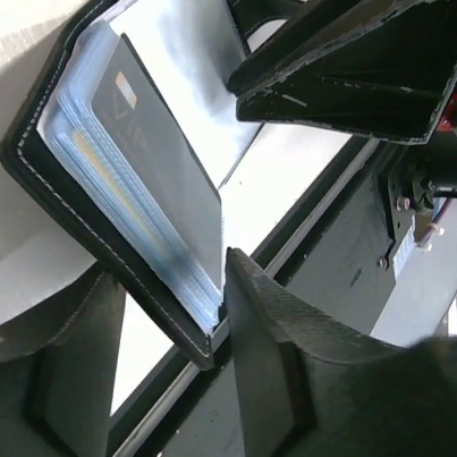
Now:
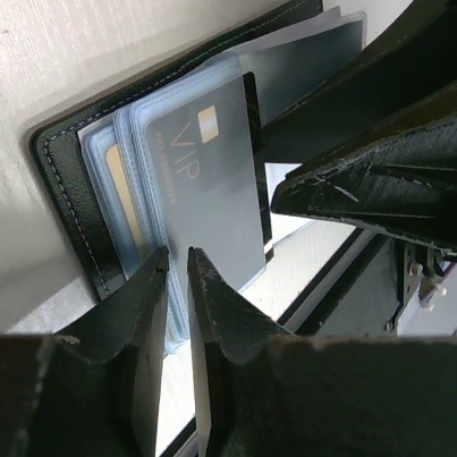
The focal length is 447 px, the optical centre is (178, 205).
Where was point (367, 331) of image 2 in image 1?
[360, 267]
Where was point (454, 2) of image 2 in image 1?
out of view
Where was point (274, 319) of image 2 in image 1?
[253, 248]
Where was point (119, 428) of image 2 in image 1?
on the gripper
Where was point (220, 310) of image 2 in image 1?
on the gripper
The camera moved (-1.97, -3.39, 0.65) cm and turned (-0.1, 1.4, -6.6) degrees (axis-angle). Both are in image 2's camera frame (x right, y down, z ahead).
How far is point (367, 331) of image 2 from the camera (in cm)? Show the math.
Same point in image 1: (360, 267)
Lens distortion: small
Corrected for the turn = (360, 267) rotated by (0.1, -1.4, 6.6) degrees = (339, 285)
Disparity in y = 285 − 331 = -46 px
Pixels from centre = 285 − 205 = 80 px
Depth = (focal length × move down − pixels from centre × move ahead) ÷ disparity = (447 × (-3.39) − 80 × 0.65) ÷ (-46) = (-1515.33 − 52) ÷ (-46) = -1567.33 ÷ (-46) = 34.1 cm
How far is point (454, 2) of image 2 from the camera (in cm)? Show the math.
Same point in image 1: out of view, so can't triangulate
Estimated depth ≈ 15.4 cm
